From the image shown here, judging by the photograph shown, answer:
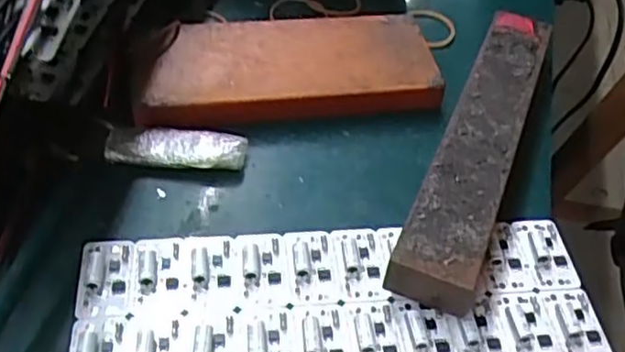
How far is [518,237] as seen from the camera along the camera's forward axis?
0.953 feet

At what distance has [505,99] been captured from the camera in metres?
0.317

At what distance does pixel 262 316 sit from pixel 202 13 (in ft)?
0.634

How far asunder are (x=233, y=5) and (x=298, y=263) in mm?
185

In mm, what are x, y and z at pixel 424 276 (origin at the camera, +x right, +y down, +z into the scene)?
(41, 36, 246)

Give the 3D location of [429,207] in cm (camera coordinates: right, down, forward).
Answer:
(4.6, 1.2, 26.6)

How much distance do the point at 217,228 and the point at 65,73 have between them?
10.6 cm

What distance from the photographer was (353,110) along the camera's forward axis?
0.331m

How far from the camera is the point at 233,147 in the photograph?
29.9 centimetres

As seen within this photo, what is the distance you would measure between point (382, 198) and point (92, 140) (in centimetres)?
13.3

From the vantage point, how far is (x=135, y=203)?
0.958ft

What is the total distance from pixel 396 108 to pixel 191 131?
10.1 cm

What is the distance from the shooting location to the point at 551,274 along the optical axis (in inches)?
10.98

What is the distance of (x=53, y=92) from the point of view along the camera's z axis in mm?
305

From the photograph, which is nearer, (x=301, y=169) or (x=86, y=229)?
(x=86, y=229)

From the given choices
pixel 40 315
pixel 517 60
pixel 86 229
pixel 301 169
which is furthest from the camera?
pixel 517 60

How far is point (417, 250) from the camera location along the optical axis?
0.250 m

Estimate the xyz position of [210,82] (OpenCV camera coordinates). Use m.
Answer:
(-0.048, -0.044, 0.319)

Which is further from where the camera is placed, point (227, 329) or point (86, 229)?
point (86, 229)

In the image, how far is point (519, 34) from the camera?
35.5cm

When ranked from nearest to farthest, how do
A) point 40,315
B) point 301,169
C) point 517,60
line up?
point 40,315, point 301,169, point 517,60

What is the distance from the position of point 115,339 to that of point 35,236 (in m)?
0.060

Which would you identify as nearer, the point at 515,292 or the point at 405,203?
the point at 515,292
